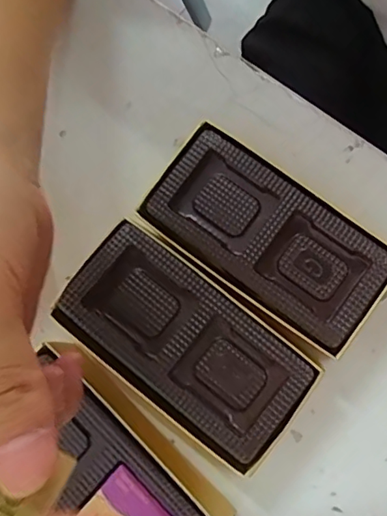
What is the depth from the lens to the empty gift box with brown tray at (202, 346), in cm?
23.6
